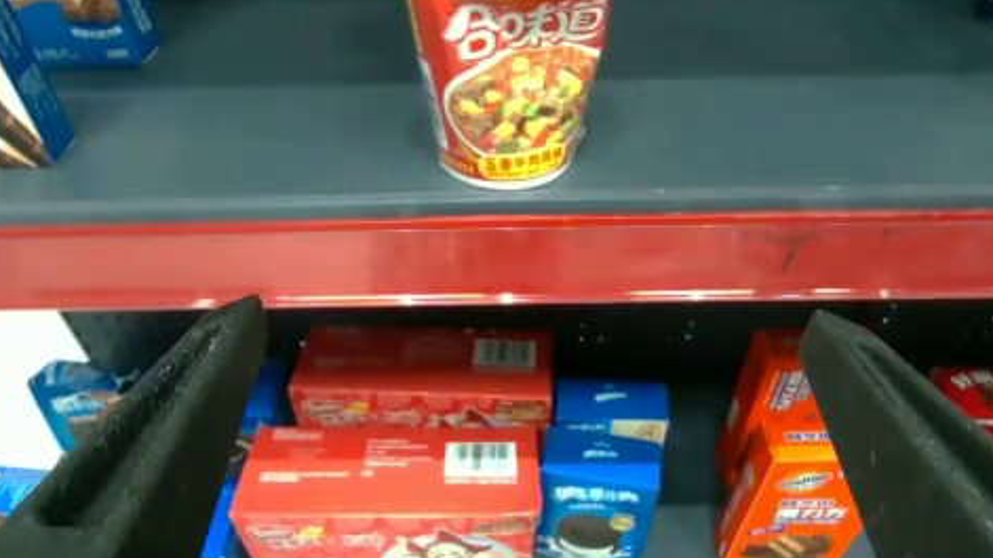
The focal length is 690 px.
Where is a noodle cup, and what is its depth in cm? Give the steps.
Pixel: (511, 74)
Edge pixels: (426, 84), (591, 84)
Span in the image = 591 - 426 = 165 px
True span ≈ 7.2 cm
Depth = focal length × true span / span in the image = 690 × 7.2 / 165 = 30.1 cm
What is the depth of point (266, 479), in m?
0.549
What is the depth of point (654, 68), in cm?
41.7
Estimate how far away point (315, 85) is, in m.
0.409
